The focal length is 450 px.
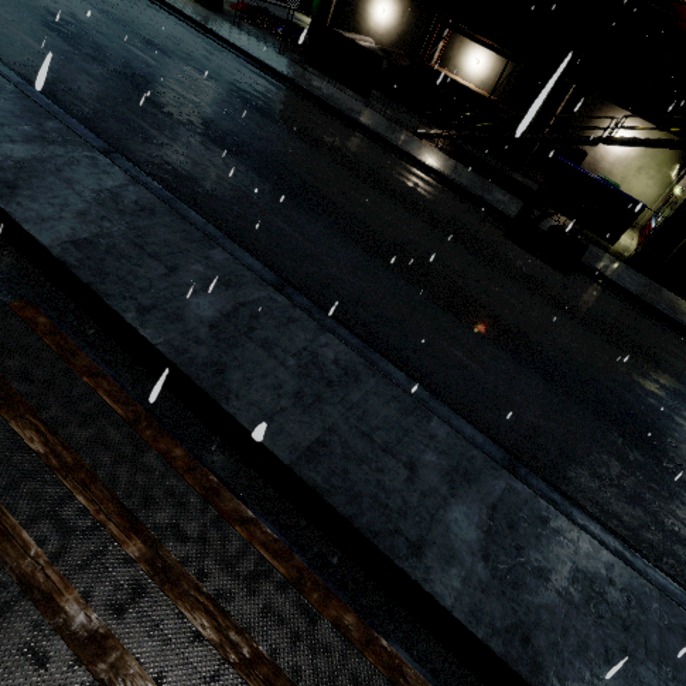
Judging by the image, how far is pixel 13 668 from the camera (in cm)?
291

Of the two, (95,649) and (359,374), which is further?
(359,374)

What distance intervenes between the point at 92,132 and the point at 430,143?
15.0 metres

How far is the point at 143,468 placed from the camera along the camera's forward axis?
4.00 meters

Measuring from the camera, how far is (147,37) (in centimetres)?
1723

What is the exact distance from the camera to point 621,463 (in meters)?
8.58

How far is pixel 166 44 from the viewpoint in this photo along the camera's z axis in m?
17.4

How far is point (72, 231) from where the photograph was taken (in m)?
7.55

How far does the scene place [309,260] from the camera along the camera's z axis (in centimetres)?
987

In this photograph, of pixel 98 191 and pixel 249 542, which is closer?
pixel 249 542

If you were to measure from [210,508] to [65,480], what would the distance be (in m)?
1.11

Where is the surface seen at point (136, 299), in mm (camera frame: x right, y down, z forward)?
(-3057, -683, 6959)

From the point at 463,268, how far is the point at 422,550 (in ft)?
28.1

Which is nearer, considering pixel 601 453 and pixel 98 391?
pixel 98 391

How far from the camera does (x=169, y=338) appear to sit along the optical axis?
6627 millimetres

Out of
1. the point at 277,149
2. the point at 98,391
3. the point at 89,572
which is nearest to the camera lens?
the point at 89,572

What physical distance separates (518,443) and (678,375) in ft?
25.4

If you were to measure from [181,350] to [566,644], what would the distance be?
20.0 feet

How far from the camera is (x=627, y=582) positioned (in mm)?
6284

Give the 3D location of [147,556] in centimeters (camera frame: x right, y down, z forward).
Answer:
(-142, 156, 354)

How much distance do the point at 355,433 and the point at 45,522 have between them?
12.6ft

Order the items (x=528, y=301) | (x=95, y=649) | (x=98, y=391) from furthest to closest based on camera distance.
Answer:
(x=528, y=301), (x=98, y=391), (x=95, y=649)

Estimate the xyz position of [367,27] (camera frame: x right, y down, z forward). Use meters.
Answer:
(1.58, -20.00, 27.45)
